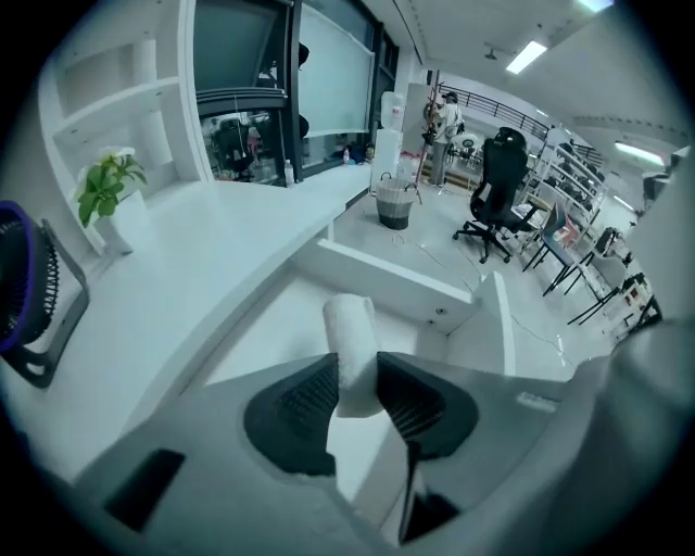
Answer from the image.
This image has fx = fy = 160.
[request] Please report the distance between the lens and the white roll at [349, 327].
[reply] Roughly 10.8 centimeters from the viewpoint.
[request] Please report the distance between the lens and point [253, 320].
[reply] Roughly 21.2 centimeters from the viewpoint.
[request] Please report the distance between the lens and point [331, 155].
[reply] Roughly 163.6 centimeters from the viewpoint.
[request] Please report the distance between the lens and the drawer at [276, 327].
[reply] Roughly 21.1 centimeters from the viewpoint.
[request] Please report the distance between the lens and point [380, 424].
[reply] Roughly 14.0 centimeters from the viewpoint.
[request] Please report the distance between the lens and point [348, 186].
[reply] Roughly 157.9 centimeters from the viewpoint.
